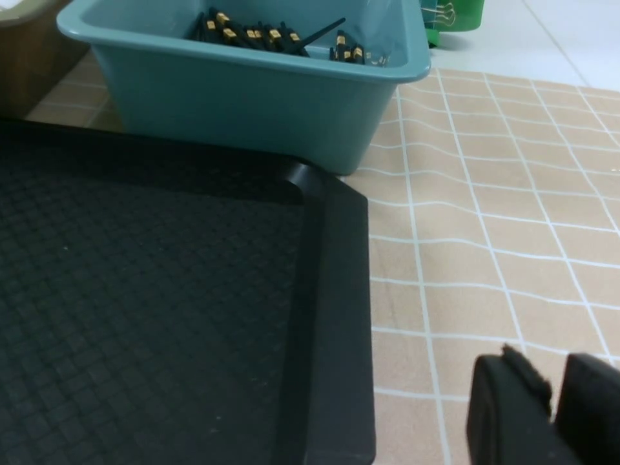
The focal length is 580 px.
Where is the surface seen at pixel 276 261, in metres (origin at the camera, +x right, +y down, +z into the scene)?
(-0.019, 0.016, 0.330)

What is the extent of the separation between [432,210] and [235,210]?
0.431ft

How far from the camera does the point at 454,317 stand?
12.35 inches

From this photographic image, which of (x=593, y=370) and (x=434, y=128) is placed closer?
(x=593, y=370)

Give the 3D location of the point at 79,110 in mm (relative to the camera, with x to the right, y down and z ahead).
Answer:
(-170, -91, 441)

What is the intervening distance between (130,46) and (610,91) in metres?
0.483

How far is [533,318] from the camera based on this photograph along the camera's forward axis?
0.318 metres

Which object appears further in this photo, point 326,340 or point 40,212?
point 40,212

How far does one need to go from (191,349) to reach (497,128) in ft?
1.128

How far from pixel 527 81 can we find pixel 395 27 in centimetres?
21.6

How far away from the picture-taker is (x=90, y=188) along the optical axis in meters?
0.365

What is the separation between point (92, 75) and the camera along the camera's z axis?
0.486 metres

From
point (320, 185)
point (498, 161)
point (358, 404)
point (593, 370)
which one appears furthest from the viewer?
point (498, 161)

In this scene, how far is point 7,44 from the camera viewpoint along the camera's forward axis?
378 mm

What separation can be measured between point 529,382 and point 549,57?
2.122 ft

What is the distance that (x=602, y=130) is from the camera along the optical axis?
517 millimetres

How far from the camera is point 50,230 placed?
0.331 m

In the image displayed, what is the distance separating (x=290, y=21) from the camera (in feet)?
1.935

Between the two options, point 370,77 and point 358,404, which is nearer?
point 358,404

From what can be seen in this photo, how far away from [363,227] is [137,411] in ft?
0.486

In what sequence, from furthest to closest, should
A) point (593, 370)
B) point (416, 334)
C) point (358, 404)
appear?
1. point (416, 334)
2. point (358, 404)
3. point (593, 370)

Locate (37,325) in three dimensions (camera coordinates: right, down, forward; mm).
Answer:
(-127, 43, 276)

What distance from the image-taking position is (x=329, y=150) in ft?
1.289
